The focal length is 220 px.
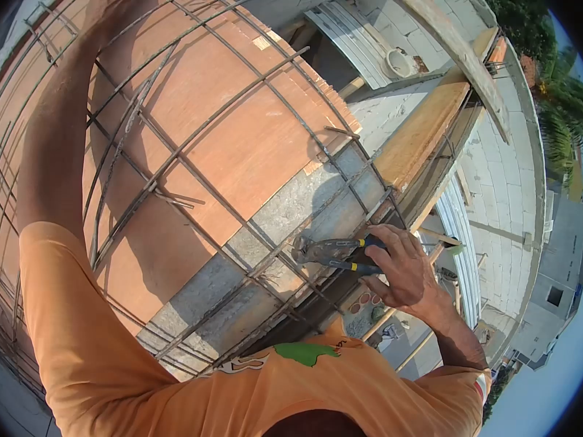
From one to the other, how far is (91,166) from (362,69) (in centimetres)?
181.6

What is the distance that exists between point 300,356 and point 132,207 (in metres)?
0.26

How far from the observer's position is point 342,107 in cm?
28.3

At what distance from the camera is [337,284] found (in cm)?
39.6

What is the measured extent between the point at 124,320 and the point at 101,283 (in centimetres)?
6.5

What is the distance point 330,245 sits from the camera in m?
0.30

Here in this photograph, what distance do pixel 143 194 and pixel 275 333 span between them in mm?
292

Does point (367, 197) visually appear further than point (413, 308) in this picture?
Yes

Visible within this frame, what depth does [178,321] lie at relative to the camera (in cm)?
28.5

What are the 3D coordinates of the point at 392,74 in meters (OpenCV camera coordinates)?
(0.850, -1.176, 1.418)

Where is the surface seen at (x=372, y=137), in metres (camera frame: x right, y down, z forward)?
(0.272, -0.267, 0.675)

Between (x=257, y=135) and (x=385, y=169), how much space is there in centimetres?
27.6

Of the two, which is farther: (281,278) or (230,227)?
(281,278)

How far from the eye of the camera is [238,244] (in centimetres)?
29.0

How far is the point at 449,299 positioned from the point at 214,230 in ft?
1.12

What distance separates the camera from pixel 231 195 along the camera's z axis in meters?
0.26

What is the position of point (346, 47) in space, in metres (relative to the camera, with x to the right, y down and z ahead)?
(0.453, -1.325, 1.322)

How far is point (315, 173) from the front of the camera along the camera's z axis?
0.986 feet

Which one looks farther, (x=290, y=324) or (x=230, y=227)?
(x=290, y=324)

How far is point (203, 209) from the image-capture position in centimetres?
25.4

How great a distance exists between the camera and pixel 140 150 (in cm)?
21.7
